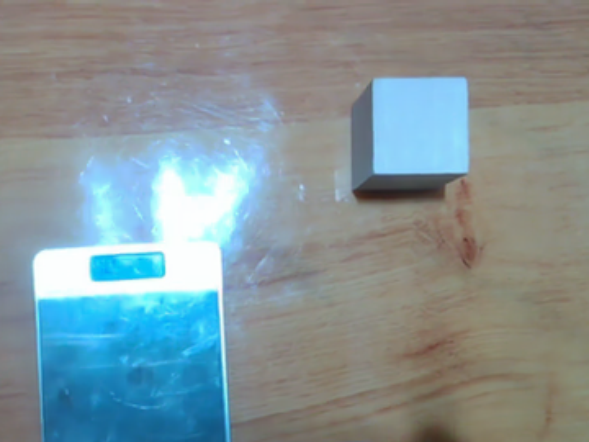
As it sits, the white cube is 5 centimetres tall.
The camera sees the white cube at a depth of 38 centimetres.
